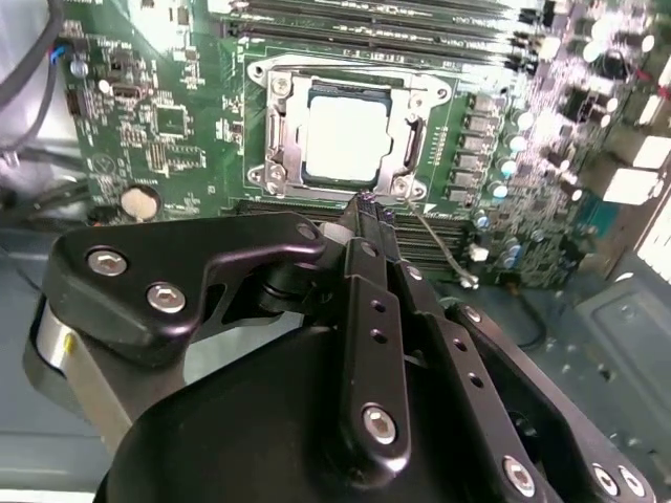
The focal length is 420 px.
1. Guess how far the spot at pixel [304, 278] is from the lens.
approximately 11.1cm
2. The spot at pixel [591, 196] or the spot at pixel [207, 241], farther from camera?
the spot at pixel [591, 196]
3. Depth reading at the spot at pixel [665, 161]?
approximately 20.5cm
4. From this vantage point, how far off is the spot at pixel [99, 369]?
approximately 6.6cm
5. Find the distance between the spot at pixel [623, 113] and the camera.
approximately 21.7cm
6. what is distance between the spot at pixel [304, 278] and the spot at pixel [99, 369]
approximately 5.5cm
